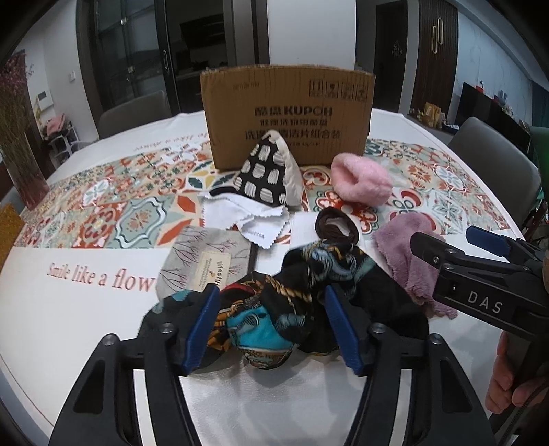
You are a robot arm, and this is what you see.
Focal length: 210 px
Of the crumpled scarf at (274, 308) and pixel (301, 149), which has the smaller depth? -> the crumpled scarf at (274, 308)
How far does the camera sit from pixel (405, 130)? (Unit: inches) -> 18.5 inches
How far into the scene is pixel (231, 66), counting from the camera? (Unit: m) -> 1.254 metres
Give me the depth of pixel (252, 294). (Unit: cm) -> 13.8 centimetres
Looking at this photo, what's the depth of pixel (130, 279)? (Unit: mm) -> 188 millimetres
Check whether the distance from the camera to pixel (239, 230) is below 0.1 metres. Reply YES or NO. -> NO
